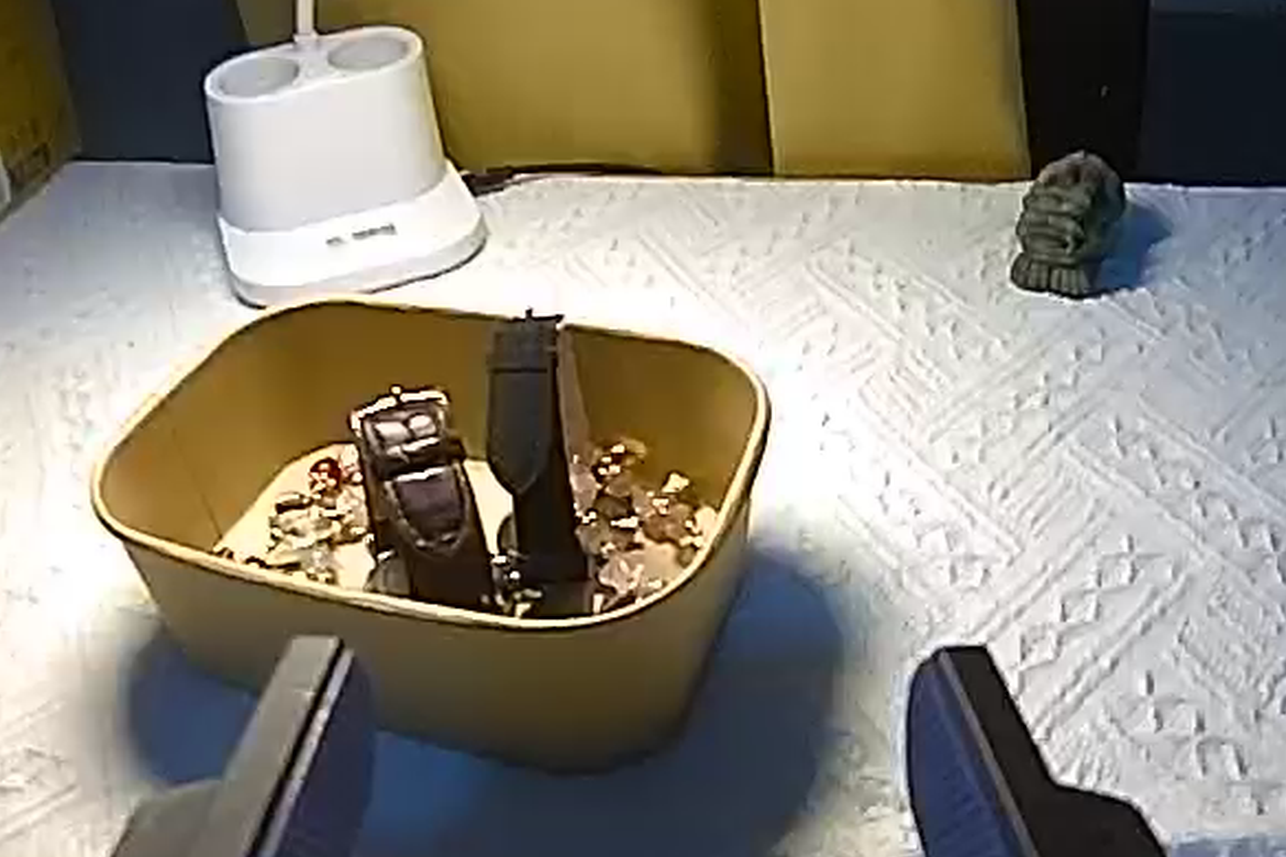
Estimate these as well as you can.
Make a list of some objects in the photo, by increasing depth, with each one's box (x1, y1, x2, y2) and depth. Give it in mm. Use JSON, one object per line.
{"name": "yellow plastic basin", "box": [92, 301, 769, 771], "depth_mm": 288}
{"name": "small dark figurine", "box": [350, 389, 495, 611], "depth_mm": 298}
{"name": "small dark figurine", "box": [488, 314, 594, 611], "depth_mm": 321}
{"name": "small dark figurine", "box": [1009, 154, 1126, 299], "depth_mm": 451}

